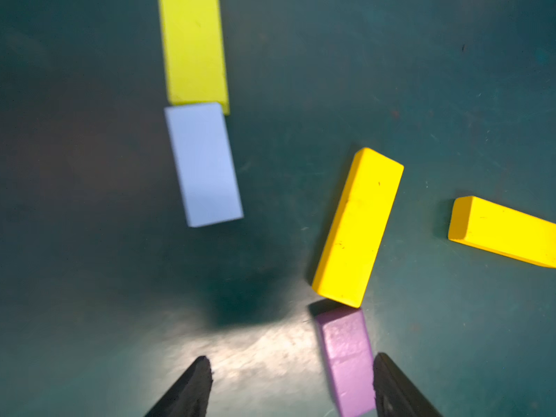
depth diff pixel 520,186 - pixel 129,152: 3.2cm
camera distance pixel 504,79 minus pixel 129,35: 3.1cm
pixel 227,249 z-depth: 14.4cm
pixel 466,401 depth from viewpoint: 16.0cm
